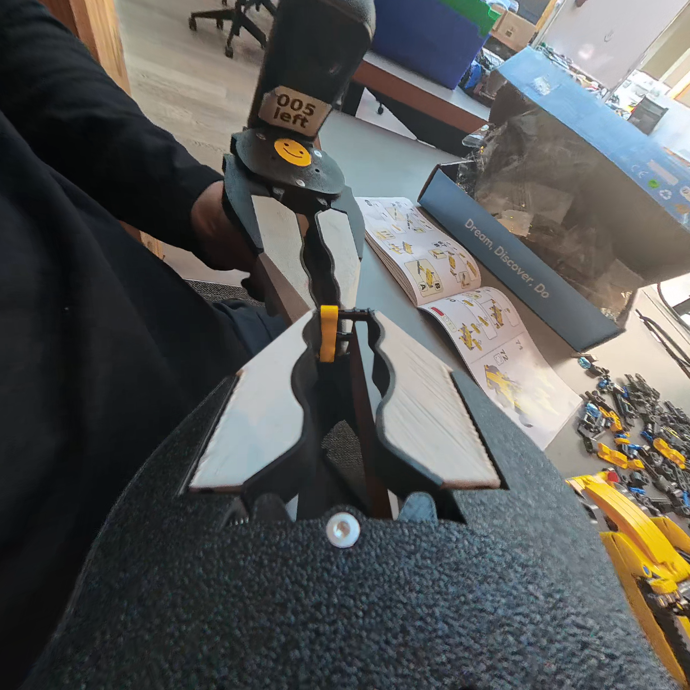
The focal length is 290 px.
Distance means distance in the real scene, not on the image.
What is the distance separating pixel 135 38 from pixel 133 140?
276.9 cm

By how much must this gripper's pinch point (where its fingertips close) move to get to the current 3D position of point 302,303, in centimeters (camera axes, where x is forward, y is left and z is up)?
(0.0, 2.2, 0.8)

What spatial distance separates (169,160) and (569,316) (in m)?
0.472

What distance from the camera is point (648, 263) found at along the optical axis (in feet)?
1.161

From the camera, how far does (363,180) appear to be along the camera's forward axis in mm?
437

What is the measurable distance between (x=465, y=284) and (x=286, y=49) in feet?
0.956

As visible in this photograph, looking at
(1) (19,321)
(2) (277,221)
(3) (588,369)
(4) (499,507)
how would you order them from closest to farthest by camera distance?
1. (4) (499,507)
2. (1) (19,321)
3. (2) (277,221)
4. (3) (588,369)

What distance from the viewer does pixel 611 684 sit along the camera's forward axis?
1.45 inches

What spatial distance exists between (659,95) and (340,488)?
554.3 centimetres

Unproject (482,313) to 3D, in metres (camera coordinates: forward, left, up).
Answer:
(0.330, -0.157, 0.036)

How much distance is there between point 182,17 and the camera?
2377mm

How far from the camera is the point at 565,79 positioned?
319 millimetres

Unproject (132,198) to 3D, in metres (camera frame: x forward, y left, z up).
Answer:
(0.250, 0.184, 0.127)

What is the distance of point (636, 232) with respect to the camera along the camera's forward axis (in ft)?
1.101

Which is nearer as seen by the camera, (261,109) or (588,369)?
(261,109)

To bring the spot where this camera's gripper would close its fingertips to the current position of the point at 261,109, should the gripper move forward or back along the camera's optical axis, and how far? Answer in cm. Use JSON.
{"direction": "forward", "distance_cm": 3.0}

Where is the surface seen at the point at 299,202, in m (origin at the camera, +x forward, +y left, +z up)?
(0.194, 0.030, 0.095)

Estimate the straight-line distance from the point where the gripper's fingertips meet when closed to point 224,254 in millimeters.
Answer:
143

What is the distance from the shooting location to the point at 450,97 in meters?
0.617

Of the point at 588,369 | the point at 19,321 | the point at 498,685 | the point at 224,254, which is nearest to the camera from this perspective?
the point at 498,685

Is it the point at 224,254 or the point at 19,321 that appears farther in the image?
the point at 224,254

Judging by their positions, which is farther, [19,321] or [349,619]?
[19,321]

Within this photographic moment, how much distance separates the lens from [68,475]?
9.5 centimetres

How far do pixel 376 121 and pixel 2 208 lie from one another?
3.108 m

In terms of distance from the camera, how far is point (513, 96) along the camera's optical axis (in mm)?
345

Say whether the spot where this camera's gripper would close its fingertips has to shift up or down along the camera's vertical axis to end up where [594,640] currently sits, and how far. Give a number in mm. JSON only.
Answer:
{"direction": "down", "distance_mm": 55}

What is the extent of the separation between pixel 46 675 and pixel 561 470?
0.338m
